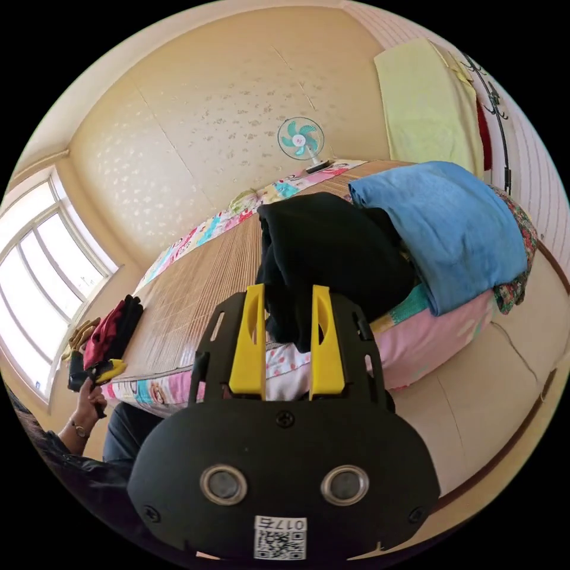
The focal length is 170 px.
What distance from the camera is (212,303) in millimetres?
420

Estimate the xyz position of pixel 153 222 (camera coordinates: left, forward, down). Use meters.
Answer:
(1.454, 1.389, -0.758)

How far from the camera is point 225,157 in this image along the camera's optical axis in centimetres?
116.9

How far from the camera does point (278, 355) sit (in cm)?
24.9

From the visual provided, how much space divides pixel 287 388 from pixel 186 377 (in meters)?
0.193

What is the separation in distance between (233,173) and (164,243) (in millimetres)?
1103

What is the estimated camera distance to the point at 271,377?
23.6 centimetres

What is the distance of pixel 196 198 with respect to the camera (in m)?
1.362

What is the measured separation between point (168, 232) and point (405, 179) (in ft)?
6.715

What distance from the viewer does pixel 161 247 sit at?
159.7 centimetres

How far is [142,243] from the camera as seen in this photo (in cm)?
149.5

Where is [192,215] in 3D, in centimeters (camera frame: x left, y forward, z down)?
(97.6, 146.4, -78.4)

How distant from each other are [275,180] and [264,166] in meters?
0.170

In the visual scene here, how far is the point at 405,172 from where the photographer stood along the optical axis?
0.247m

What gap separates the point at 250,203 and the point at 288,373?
3.952 feet

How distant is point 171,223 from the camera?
145.9cm

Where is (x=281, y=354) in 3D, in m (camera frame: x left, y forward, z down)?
(0.007, 0.248, 0.098)
